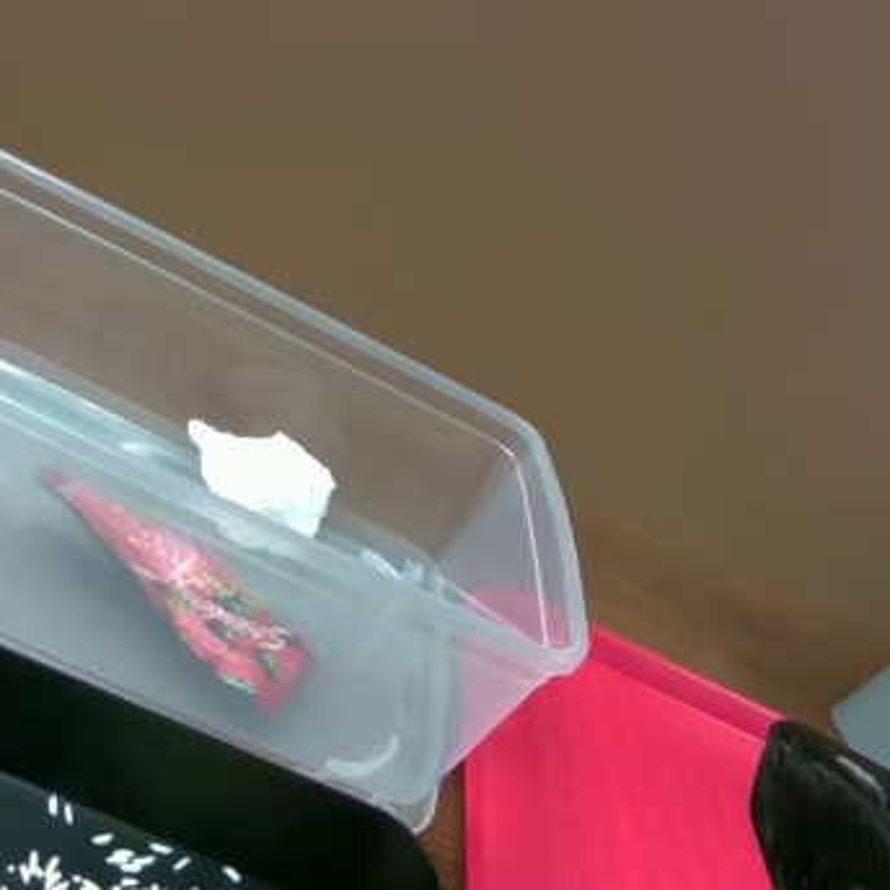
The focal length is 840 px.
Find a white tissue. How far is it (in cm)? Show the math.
Location: (262, 474)
Opposite edges: (191, 438), (328, 500)
Span in pixels = √((328 − 191)² + (500 − 438)²) = 150 px
True span ≈ 6.8 cm
Distance from the camera = focal length × true span ÷ span in pixels = 840 × 6.8 ÷ 150 = 38.1 cm
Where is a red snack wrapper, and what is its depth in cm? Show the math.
Location: (239, 642)
Opposite edges: (74, 478), (292, 689)
Span in pixels = √((292 − 74)² + (689 − 478)²) = 303 px
True span ≈ 10.0 cm
Distance from the camera = focal length × true span ÷ span in pixels = 840 × 10.0 ÷ 303 = 27.7 cm
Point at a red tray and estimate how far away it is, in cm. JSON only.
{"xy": [614, 849], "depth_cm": 35.0}
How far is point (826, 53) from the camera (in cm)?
50.9
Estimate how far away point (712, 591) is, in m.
0.63
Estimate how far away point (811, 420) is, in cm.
62.0
